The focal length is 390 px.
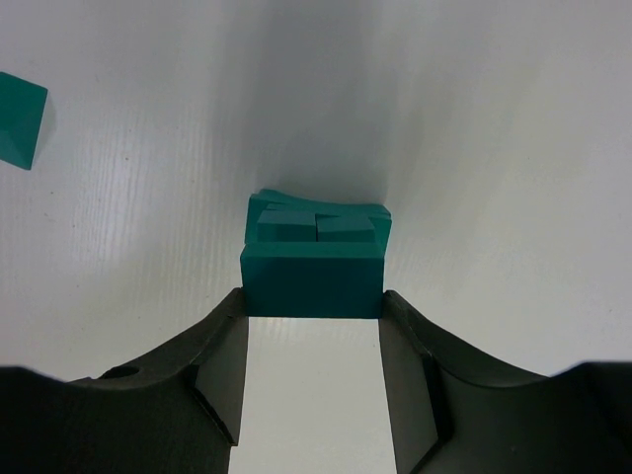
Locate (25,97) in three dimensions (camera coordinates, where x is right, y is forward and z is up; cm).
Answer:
(-15.9, 20.5, 7.7)

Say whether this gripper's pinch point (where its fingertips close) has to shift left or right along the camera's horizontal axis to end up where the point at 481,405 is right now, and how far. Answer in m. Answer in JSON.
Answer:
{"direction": "right", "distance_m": 0.026}

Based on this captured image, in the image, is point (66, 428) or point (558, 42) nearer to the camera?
point (66, 428)

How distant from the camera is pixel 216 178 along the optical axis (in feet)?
0.75

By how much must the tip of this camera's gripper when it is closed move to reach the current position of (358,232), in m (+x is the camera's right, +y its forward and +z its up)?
(0.018, 0.014, 0.025)

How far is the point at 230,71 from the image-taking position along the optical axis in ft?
0.69

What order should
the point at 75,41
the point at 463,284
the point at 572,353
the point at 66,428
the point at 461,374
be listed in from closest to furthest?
the point at 66,428 < the point at 461,374 < the point at 75,41 < the point at 463,284 < the point at 572,353

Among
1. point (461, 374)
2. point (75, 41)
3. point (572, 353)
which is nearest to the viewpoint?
point (461, 374)

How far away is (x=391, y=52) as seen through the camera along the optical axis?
211 millimetres

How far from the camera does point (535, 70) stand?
0.713ft

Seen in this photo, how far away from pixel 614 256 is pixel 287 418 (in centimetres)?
25.2

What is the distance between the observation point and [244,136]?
8.74 inches

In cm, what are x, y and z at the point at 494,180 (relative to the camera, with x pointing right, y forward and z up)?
(10.4, 23.6, 3.8)

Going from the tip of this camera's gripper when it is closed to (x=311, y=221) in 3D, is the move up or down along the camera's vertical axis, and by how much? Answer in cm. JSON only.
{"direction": "up", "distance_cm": 3.0}

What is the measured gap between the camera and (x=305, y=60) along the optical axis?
0.21 meters

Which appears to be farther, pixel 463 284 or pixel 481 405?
pixel 463 284

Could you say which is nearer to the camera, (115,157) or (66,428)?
(66,428)

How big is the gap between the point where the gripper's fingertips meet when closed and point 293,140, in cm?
11.0

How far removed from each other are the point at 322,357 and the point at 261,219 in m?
0.14

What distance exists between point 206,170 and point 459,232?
16.0cm

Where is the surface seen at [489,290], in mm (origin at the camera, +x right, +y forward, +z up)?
(111, 259, -33)

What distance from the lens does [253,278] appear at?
138mm

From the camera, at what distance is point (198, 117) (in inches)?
8.57

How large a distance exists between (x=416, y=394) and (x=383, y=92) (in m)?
0.17

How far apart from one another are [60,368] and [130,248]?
0.347ft

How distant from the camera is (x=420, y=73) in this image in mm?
215

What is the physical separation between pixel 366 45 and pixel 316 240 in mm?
118
